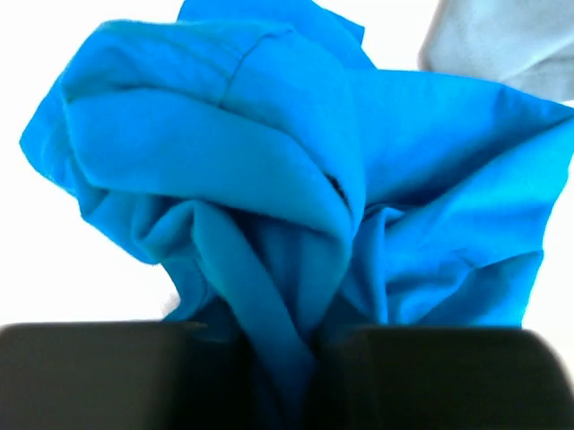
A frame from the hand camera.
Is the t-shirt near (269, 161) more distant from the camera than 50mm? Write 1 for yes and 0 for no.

1

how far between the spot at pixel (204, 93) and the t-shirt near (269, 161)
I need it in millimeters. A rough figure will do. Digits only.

31

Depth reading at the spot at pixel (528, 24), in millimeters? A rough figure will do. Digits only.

153

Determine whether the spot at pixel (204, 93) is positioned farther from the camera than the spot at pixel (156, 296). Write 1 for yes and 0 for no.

0

